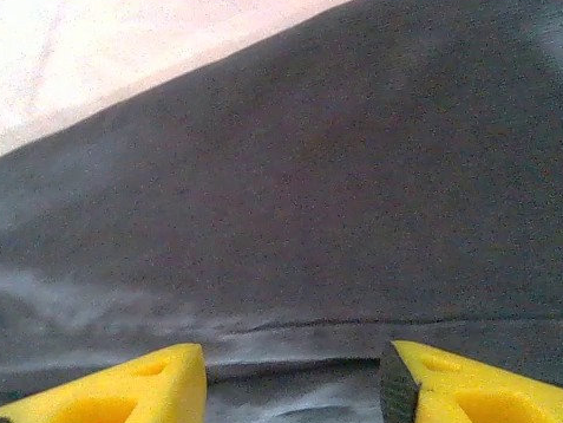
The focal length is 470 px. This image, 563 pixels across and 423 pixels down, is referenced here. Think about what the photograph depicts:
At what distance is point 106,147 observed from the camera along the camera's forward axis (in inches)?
7.32

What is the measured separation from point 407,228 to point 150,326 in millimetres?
116

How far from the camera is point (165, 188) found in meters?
0.18

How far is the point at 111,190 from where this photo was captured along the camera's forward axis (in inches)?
7.55

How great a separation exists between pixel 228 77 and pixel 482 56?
0.08m

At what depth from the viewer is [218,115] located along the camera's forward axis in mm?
163

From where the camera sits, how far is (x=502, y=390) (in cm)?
7.0

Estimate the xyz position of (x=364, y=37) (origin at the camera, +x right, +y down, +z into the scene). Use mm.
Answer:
(25, -52, 137)

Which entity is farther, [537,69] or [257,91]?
[257,91]

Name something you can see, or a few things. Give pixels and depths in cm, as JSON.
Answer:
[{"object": "fabric", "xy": [385, 203], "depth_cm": 14.9}]

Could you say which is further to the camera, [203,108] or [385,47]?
[203,108]

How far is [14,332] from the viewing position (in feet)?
0.78

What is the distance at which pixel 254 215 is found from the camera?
0.17m

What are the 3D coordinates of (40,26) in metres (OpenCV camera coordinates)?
(-0.097, -0.074, 0.183)

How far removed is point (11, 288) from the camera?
0.22 m

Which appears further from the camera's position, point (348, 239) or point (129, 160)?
point (129, 160)

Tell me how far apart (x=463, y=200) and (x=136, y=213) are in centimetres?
12.5

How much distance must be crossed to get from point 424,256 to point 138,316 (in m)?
0.12
